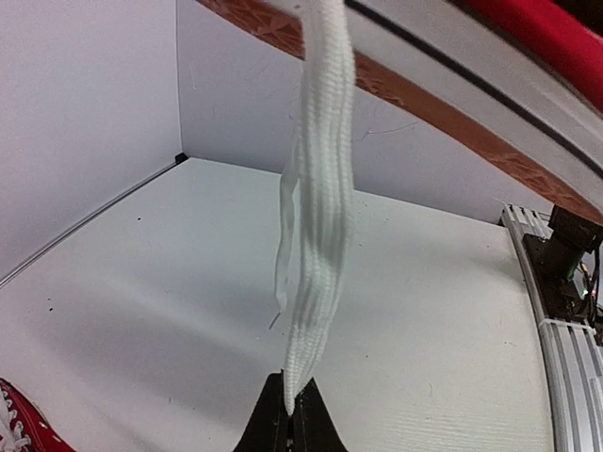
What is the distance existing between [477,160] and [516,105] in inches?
20.95

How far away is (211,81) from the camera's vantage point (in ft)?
2.149

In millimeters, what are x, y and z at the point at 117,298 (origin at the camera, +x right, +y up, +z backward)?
(-218, -96, -350)

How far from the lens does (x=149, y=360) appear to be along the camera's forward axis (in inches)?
11.16

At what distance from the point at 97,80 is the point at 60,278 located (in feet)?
1.153

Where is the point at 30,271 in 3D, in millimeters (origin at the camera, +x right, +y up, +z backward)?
(-392, -77, -364)

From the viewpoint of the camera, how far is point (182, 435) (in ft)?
0.726

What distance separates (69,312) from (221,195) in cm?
33.7

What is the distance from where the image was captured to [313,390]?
0.079 meters

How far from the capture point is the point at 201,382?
0.882ft

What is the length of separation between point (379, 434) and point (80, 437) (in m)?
0.268

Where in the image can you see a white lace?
(319, 217)

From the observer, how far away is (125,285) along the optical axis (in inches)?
14.51

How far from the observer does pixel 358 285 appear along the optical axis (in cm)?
39.3

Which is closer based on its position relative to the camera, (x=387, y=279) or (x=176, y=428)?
(x=176, y=428)

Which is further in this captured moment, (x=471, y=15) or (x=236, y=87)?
(x=236, y=87)

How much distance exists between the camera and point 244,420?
0.240 meters

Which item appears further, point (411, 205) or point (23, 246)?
point (411, 205)
